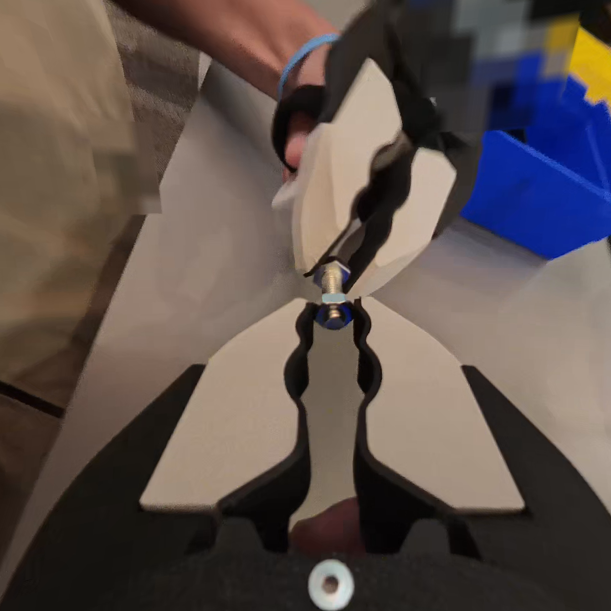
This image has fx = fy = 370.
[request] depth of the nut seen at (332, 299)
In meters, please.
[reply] Depth: 0.131 meters.
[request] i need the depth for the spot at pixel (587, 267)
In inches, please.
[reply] About 18.6 inches.
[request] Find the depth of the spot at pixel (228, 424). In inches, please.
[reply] Approximately 3.1 inches.
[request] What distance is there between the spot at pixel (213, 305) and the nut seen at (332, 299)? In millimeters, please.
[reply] Looks like 149 millimeters.
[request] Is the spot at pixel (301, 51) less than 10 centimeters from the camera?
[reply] No.
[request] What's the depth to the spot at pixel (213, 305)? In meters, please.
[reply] Its depth is about 0.261 meters.
